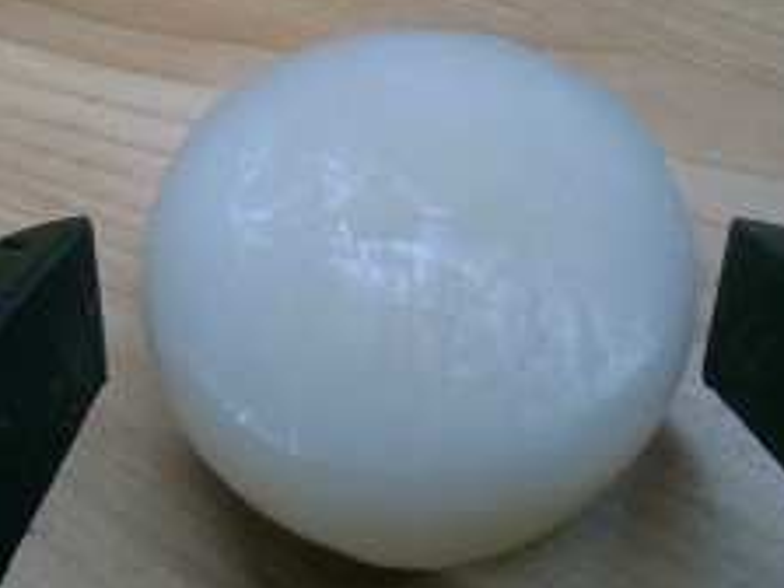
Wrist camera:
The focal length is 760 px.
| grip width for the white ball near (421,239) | 2.4 inches. |
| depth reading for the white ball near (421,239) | 3.3 inches. |
